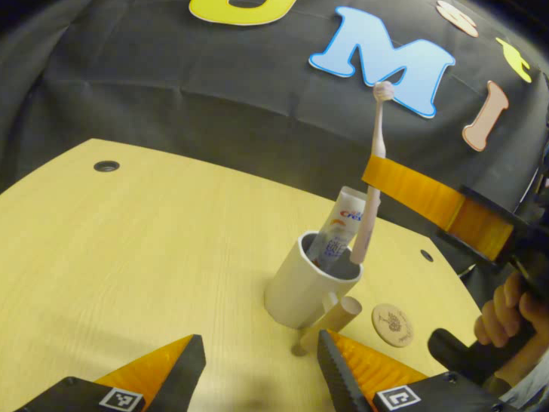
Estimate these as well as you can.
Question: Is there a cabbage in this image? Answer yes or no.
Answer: no

Question: Camera-to-round wooden coaster range? [cm] Number only.
Answer: 32.4

Question: Camera distance of pixel 382,71? [cm] Number only.
Answer: 53.5

Question: What's the range from the camera to the wooden desktop at 96,276? [cm] Number only.
Answer: 21.4

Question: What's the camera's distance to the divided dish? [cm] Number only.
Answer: no divided dish in view

Question: Point to a toothpaste tube.
Answer: 341,227

